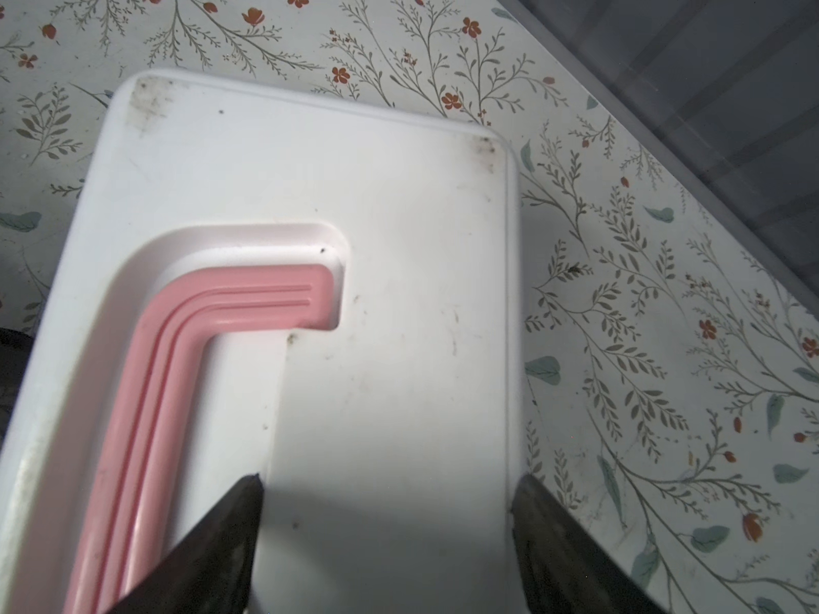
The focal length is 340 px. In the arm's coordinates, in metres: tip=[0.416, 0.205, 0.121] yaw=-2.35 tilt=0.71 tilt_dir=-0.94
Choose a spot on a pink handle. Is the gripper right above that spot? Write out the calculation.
Pink handle: pixel (213, 301)
Where the gripper would land: (383, 496)
Offset right in the picture ~ -0.049 m
Offset up in the picture ~ 0.050 m
Picture right, in the arm's axes = (cos(yaw), sin(yaw)) = (cos(-2.35), sin(-2.35)) = (-0.703, -0.711)
Picture up, in the arm's axes = (-sin(yaw), cos(yaw)) = (0.711, -0.703)
Move = offset right * picture right + offset up * picture up = -0.049 * (-0.703, -0.711) + 0.050 * (0.711, -0.703) = (0.070, 0.000) m
Goal = tip + move = (0.416, 0.205) + (0.070, 0.000) = (0.486, 0.205) m
Length of the move = sqrt(0.070**2 + 0.000**2) = 0.070 m
Lined up (within 0.02 m)? 0.070 >= 0.02, so no
